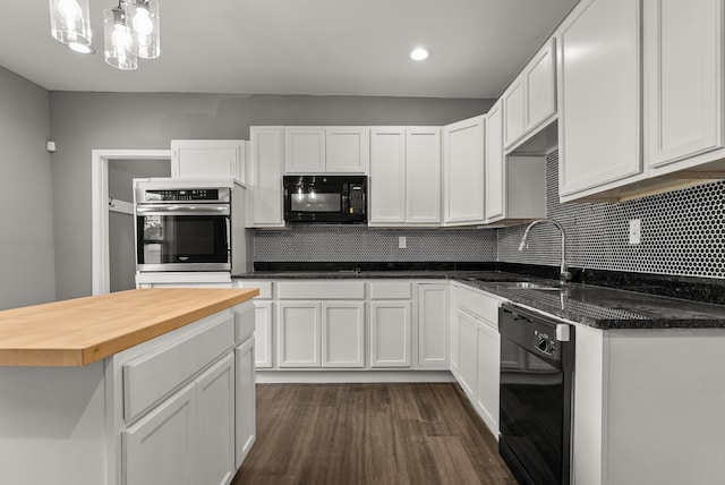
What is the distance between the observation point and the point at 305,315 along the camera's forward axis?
123 inches

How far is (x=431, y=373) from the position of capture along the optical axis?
3219 mm

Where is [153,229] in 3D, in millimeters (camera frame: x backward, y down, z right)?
(-3076, -108, -1727)

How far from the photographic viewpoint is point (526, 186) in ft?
9.23

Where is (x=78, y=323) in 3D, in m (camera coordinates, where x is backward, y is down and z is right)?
(-1.03, 0.22, -0.78)

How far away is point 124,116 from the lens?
147 inches

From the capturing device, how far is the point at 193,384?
1253mm

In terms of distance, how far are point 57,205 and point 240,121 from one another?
6.55 feet

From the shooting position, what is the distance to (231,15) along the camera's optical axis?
8.15ft

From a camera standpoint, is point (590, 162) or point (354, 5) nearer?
point (590, 162)

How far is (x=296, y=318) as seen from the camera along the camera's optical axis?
10.2 ft

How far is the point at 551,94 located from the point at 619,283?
108 centimetres

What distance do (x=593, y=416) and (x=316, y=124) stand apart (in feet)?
11.0

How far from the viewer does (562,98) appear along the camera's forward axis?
1.89 meters

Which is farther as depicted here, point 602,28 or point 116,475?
point 602,28

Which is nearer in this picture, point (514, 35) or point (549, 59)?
point (549, 59)

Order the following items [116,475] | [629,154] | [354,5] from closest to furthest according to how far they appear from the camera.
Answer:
[116,475]
[629,154]
[354,5]

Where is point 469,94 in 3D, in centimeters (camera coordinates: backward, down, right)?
(-374, -149, 108)

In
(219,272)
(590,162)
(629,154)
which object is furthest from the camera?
(219,272)

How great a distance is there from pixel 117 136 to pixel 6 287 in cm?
166

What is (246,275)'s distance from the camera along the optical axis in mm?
3133

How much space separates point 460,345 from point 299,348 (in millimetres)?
1308

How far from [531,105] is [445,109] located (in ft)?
5.52
